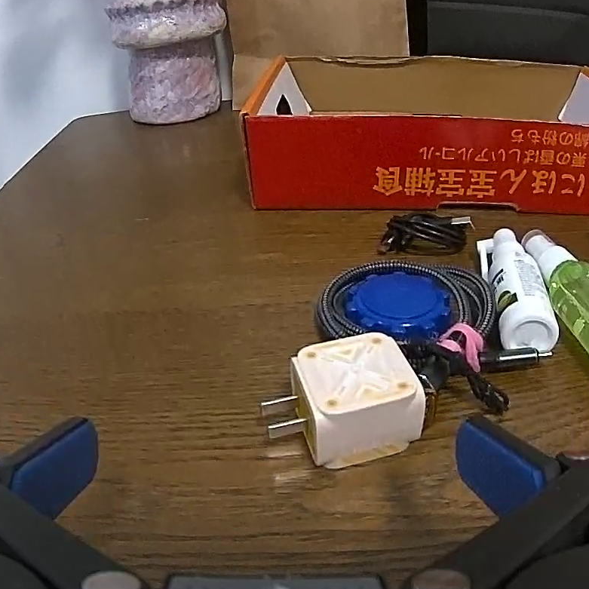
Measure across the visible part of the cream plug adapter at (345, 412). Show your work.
Actual size ≈ 4.9 cm
Edges: (328, 341), (357, 463)
Apparent size = √((357 − 328)² + (463 − 341)²) = 125 px
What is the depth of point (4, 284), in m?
0.345
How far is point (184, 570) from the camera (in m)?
0.175
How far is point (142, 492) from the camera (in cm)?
20.5
